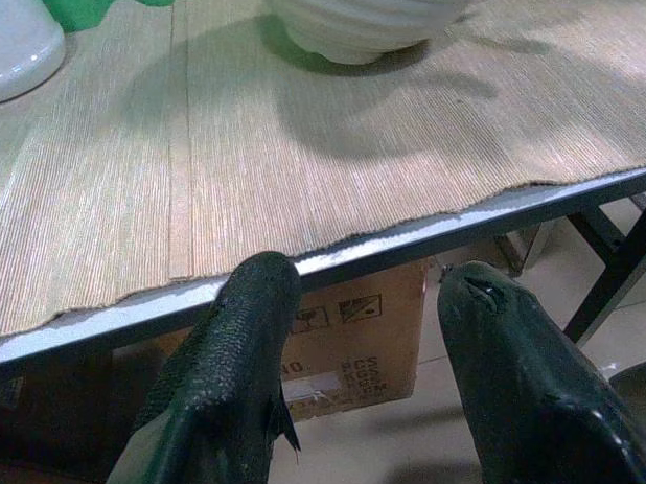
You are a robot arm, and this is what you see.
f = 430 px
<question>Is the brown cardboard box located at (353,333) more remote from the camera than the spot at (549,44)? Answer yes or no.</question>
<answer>Yes</answer>
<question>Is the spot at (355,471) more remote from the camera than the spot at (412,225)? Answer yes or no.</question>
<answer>Yes</answer>
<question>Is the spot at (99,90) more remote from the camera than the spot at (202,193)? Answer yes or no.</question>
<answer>Yes</answer>
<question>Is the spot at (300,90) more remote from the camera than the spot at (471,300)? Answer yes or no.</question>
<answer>Yes</answer>
